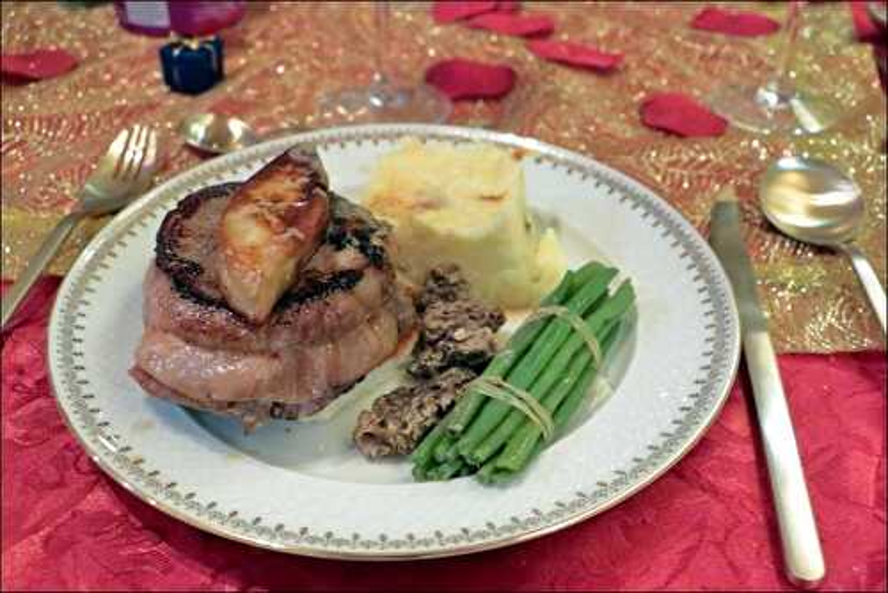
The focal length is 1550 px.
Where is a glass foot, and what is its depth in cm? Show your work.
Position in the image: (384, 105)
Endpoints: (318, 107), (450, 103)
Size in the image = sqrt((450 - 318)^2 + (107 - 103)^2) = 132 px
True size: about 7.1 cm
Depth = focal length * true size / size in the image = 1550 * 7.1 / 132 = 83.4 cm
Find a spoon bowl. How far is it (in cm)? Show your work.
Position in the image: (810, 201)
Endpoints: (762, 178), (860, 224)
Size in the image = sqrt((860 - 762)^2 + (224 - 178)^2) = 108 px
True size: about 5.0 cm
Depth = focal length * true size / size in the image = 1550 * 5.0 / 108 = 71.8 cm
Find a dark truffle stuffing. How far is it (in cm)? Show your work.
Position in the image: (407, 414)
Endpoints: (357, 448), (471, 371)
Size in the image = sqrt((471 - 357)^2 + (448 - 371)^2) = 138 px
True size: about 5.1 cm
Depth = focal length * true size / size in the image = 1550 * 5.1 / 138 = 57.3 cm
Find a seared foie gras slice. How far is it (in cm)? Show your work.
Position in the image: (272, 231)
Endpoints: (237, 309), (306, 155)
Size in the image = sqrt((306 - 237)^2 + (309 - 155)^2) = 169 px
True size: about 6.3 cm
Depth = focal length * true size / size in the image = 1550 * 6.3 / 169 = 57.8 cm
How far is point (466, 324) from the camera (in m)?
0.619
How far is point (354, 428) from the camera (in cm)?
59.4
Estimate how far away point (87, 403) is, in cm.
57.0
